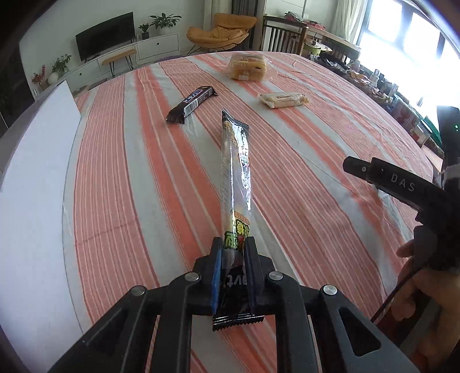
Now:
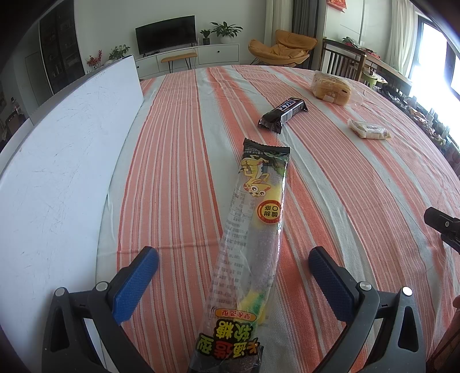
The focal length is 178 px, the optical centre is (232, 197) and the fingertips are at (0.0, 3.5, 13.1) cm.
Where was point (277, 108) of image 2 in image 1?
[183, 101]
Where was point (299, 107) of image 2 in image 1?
[206, 94]
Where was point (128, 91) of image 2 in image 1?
[65, 117]
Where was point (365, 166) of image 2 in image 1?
[268, 134]
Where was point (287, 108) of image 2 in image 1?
[192, 99]
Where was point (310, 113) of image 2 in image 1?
[221, 96]
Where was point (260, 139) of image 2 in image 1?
[168, 133]
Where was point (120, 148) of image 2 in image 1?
[66, 166]
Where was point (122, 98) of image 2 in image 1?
[61, 125]
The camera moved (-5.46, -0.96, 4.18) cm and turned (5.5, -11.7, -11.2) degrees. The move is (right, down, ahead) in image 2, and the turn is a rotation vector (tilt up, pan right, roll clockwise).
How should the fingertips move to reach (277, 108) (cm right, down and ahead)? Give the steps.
Match in image 1: (183, 101)
Lens distortion: too large to triangulate
Estimated depth: about 20.0 cm
Right of the camera: about 5.8 cm
Down from the camera: about -11.4 cm
From the fingertips = (right, down, depth) - fingertips = (5.8, -11.4, 20.0) - (0.0, 3.5, 13.1) = (5.8, -14.9, 6.9) cm
Between the fingers? no
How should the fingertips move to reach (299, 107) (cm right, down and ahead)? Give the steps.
Match in image 1: (206, 94)
Lens distortion: too large to triangulate
Estimated depth: about 21.5 cm
Right of the camera: about 9.5 cm
Down from the camera: about -12.9 cm
From the fingertips = (right, down, depth) - fingertips = (9.5, -12.9, 21.5) - (0.0, 3.5, 13.1) = (9.5, -16.4, 8.4) cm
Between the fingers? no
